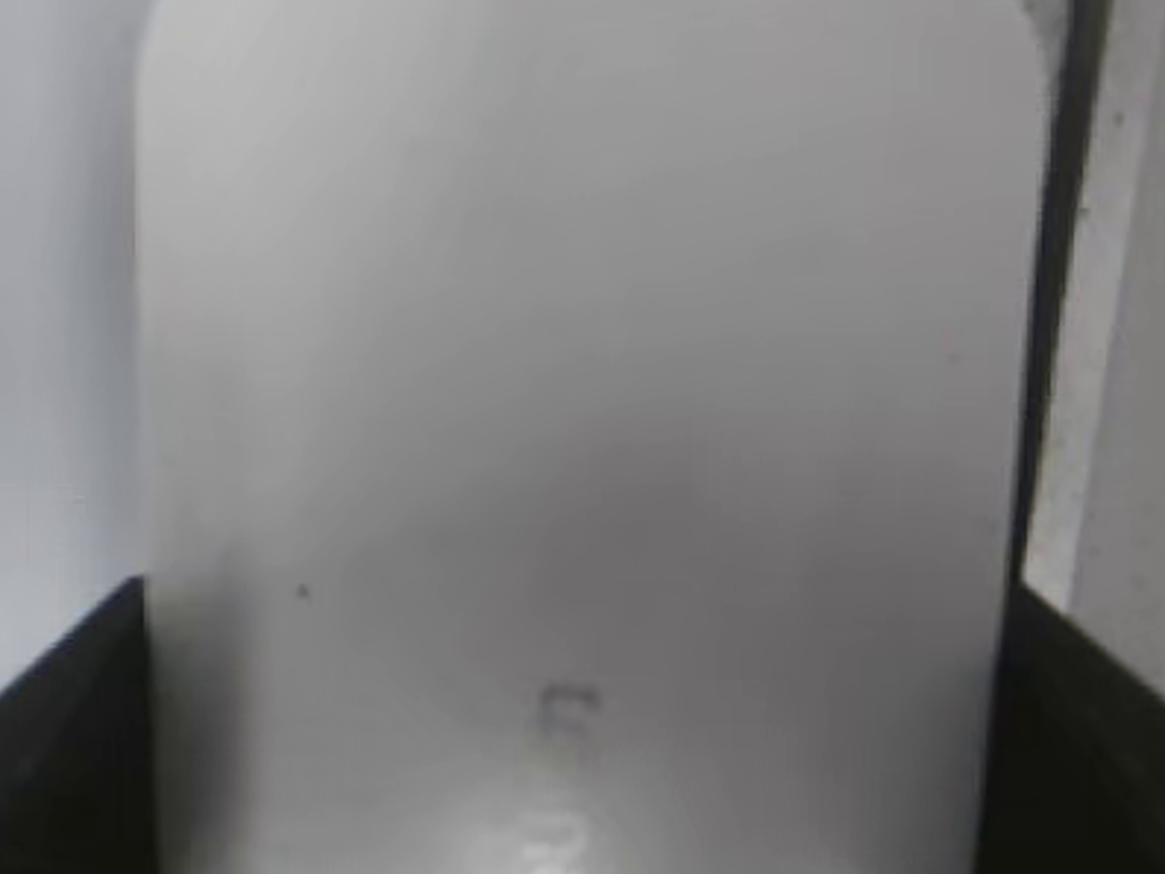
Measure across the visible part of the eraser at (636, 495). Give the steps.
Actual span: about 6.1 cm
Edge pixels: (148, 495), (1010, 495)
Apparent span = 1010 - 148 = 862 px
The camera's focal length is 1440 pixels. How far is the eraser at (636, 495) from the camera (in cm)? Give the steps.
Distance from the camera = focal length * actual span / apparent span = 1440 * 6.1 / 862 = 10.2 cm
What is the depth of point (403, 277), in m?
0.099
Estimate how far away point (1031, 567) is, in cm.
14.0
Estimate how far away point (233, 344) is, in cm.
10.0
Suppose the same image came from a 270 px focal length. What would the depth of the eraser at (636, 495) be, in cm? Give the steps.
Distance from the camera = focal length * actual span / apparent span = 270 * 6.1 / 862 = 1.9 cm
